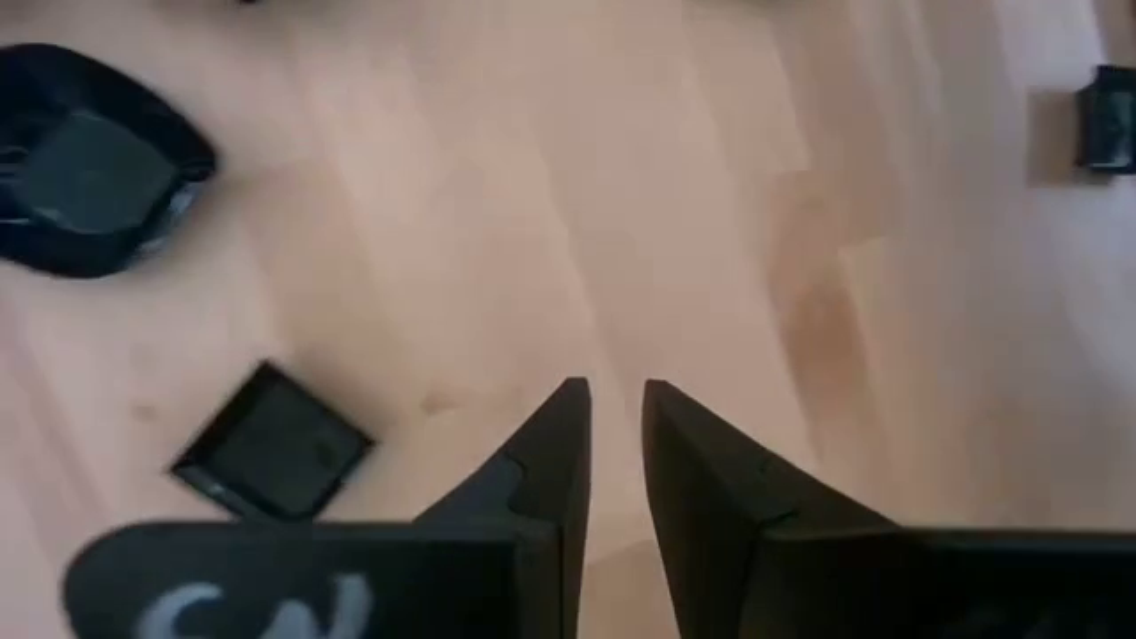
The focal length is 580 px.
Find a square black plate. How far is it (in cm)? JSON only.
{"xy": [270, 460], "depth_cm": 25.7}
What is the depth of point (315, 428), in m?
0.262
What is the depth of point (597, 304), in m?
0.292
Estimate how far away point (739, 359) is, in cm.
31.0
